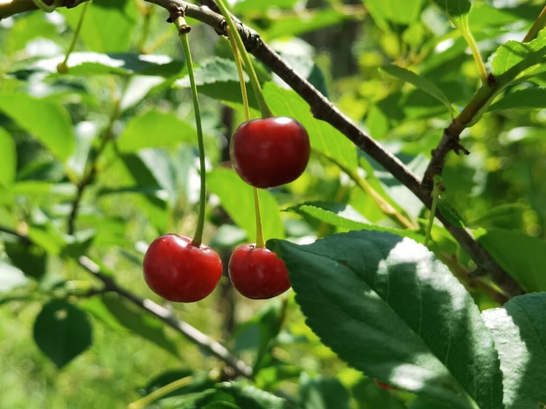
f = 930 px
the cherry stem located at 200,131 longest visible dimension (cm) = 5.7
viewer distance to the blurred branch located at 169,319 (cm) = 40.0
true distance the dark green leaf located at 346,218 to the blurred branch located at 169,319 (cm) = 16.4
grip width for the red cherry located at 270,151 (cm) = 1.9
